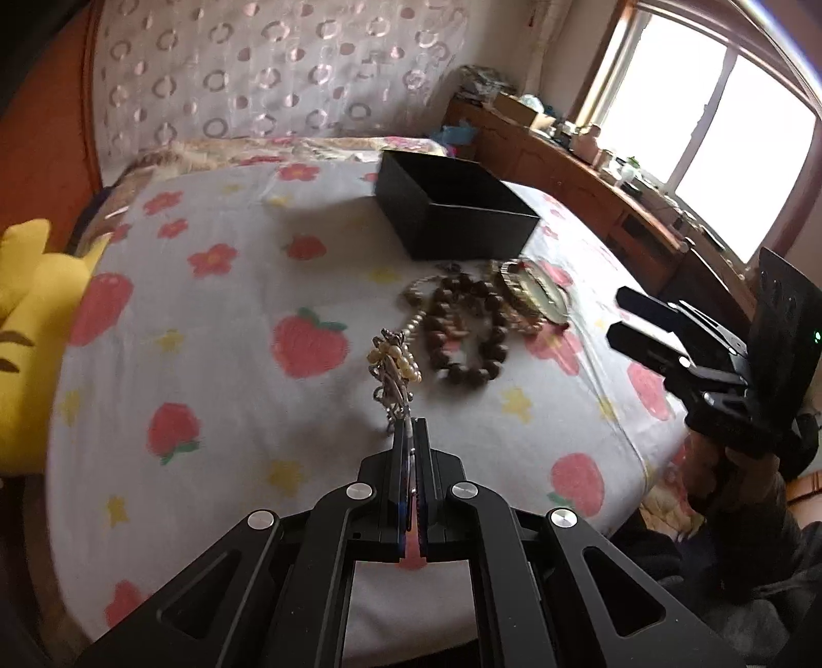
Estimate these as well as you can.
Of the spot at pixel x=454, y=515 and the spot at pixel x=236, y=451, the spot at pixel x=236, y=451 is lower.
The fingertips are 3.7 cm off the table.
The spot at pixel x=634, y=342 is 8.2 cm above the table.
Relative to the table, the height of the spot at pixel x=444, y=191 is 1.6 cm.
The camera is 15.9 cm above the table.
